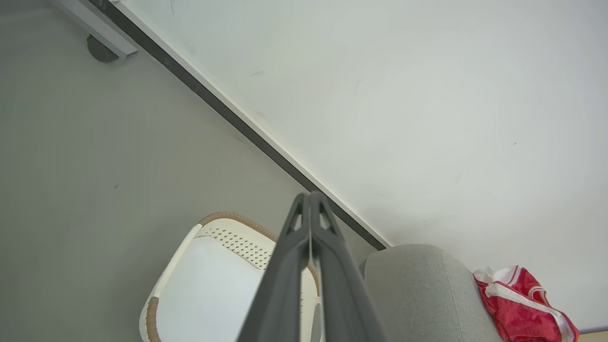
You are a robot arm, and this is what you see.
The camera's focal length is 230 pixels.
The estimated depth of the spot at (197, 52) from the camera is 62.9 centimetres.
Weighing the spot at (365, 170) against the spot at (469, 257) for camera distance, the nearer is the spot at (365, 170).
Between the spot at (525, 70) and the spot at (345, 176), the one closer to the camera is the spot at (525, 70).
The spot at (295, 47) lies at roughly 58.0 centimetres from the camera.
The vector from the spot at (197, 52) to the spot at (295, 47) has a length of 27.7 centimetres.
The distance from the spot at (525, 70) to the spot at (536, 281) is 50.8 centimetres.
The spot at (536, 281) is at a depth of 53.9 centimetres.
